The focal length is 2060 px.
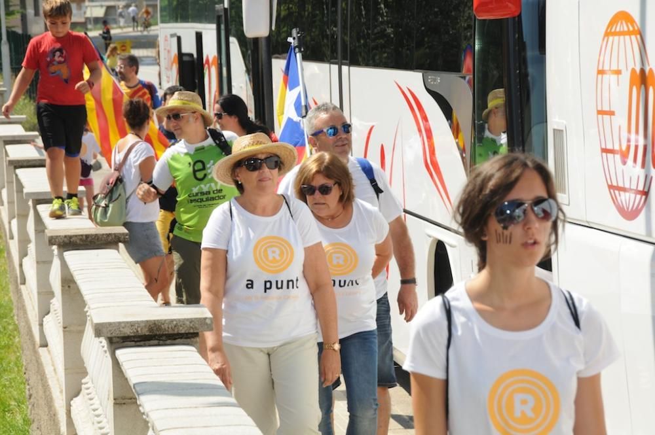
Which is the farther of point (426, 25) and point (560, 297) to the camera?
point (426, 25)

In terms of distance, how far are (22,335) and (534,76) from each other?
8767mm

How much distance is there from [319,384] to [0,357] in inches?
338

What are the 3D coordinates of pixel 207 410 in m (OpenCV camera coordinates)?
(-0.34, 0.56, 5.92)

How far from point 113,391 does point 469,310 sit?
2.57 metres

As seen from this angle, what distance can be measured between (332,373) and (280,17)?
9.18m

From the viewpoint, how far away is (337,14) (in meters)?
14.8

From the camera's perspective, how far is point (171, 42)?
28.0 meters

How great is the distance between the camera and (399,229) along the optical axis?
10212 mm

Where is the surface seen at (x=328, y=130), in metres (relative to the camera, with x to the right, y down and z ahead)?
(0.00, -0.44, 10.30)

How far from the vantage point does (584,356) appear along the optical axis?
5.06m

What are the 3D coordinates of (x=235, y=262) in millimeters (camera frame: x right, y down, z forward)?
(-373, 183, 8356)

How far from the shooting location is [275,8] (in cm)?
1750

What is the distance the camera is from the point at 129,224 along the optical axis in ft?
46.8

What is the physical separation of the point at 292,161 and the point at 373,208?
18.6 inches

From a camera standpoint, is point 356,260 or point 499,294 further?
point 356,260

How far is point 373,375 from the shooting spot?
933 cm

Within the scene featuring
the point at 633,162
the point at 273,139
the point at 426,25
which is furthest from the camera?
the point at 273,139

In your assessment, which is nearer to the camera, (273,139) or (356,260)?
(356,260)

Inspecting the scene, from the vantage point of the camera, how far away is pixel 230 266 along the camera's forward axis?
27.5ft

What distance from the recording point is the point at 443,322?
5.03m

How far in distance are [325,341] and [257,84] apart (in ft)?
34.3

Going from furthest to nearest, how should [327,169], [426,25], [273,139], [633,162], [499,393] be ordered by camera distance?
[273,139] → [426,25] → [327,169] → [633,162] → [499,393]
